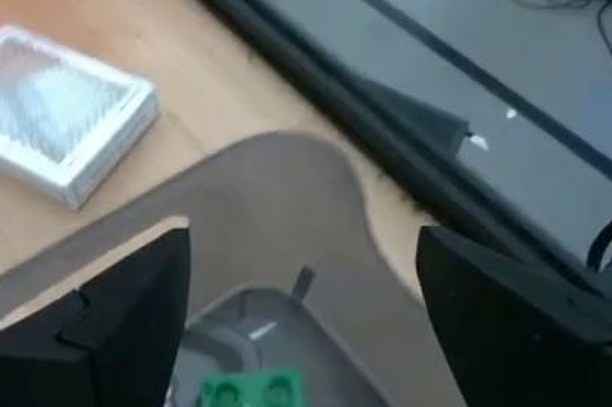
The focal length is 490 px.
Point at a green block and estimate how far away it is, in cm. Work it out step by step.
Position in the image: (252, 400)
Edge pixels: (201, 400), (303, 400)
Size in pixels = 303 - 201 = 102 px
Physical size ≈ 3.1 cm
Depth = focal length × physical size / size in pixels = 490 × 3.1 / 102 = 14.9 cm
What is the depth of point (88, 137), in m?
0.208
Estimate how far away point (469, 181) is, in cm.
20.5
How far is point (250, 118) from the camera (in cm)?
24.5
